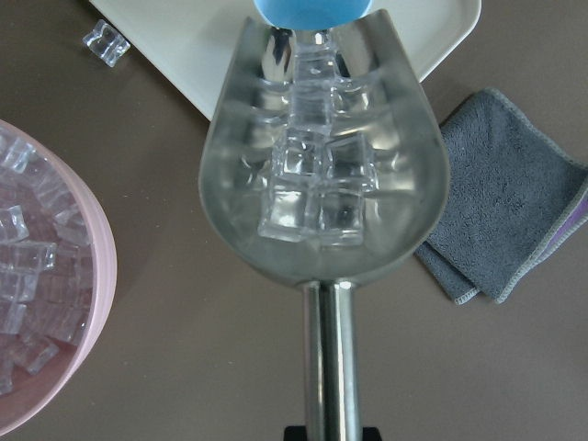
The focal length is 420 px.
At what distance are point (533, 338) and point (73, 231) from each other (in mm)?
344

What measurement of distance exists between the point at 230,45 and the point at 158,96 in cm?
7.0

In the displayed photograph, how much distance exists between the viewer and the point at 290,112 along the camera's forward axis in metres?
0.173

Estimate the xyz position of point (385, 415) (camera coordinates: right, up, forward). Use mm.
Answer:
(70, -152, 329)

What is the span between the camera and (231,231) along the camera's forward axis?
141mm

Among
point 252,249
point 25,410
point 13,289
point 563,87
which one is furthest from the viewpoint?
point 563,87

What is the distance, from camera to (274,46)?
19.6 centimetres

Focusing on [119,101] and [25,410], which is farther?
[119,101]

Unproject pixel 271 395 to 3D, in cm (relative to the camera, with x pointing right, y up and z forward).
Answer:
(-1.9, -13.8, 33.2)

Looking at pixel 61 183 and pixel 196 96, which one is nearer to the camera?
pixel 61 183

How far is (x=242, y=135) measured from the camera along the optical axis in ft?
0.547

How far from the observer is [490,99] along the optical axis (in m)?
0.323

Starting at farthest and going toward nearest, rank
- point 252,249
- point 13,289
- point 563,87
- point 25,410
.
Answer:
point 563,87
point 13,289
point 25,410
point 252,249

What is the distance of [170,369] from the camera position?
1.101ft

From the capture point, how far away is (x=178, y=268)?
33.8 cm

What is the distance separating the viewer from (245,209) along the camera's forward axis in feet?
0.487

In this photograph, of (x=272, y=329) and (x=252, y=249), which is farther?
(x=272, y=329)

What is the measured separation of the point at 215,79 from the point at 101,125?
0.100 metres

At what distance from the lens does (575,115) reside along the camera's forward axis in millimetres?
334

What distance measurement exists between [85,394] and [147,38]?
0.289 meters

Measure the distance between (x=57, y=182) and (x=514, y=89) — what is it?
1.112ft

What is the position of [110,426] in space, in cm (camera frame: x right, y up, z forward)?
(-14.6, -16.4, 33.5)

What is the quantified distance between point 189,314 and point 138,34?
228 millimetres
